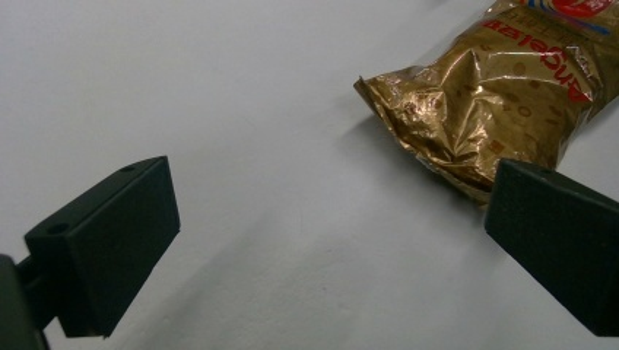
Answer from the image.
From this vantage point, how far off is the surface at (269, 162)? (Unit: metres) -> 0.148 m
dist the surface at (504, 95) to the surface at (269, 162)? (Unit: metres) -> 0.112 m
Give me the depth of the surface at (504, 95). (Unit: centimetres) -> 14.4 cm
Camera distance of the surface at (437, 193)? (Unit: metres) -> 0.147 m
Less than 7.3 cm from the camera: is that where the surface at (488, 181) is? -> Nope
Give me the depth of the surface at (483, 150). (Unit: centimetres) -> 13.3 cm
